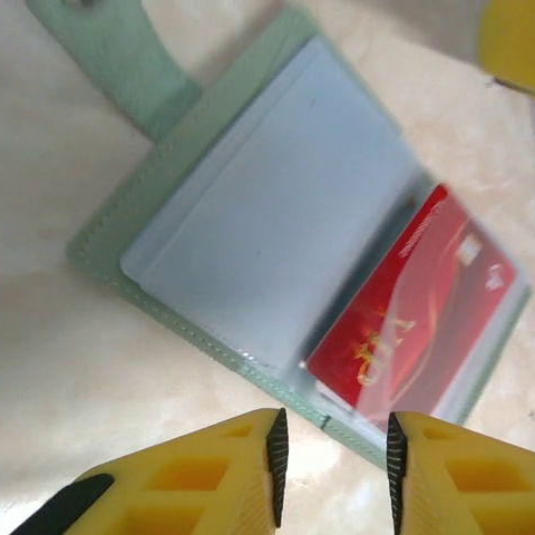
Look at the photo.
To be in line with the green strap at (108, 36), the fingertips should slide 6.3 cm left.
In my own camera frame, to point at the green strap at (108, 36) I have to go up.
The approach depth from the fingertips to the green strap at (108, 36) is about 6.5 cm.
